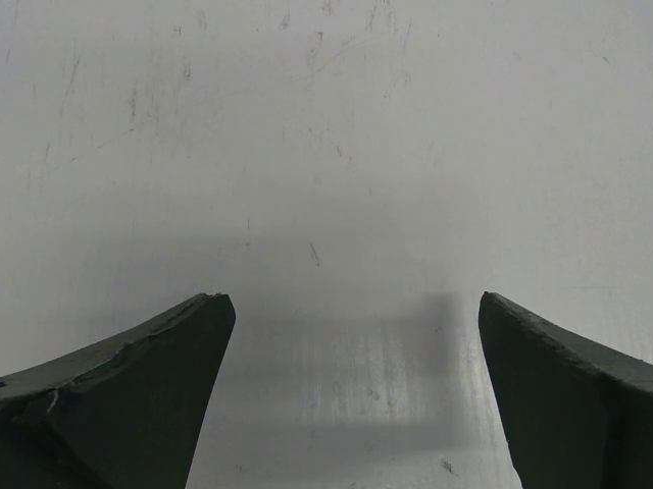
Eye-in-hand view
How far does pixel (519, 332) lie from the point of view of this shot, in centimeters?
11.1 centimeters from the camera.
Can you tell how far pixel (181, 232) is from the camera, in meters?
It's about 0.184 meters away.
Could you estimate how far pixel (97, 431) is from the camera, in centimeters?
Depth: 7.8 centimeters.
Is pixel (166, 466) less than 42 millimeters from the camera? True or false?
false
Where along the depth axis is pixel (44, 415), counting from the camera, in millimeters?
The camera is 64 millimeters from pixel (44, 415).
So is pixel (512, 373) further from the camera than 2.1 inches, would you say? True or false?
true
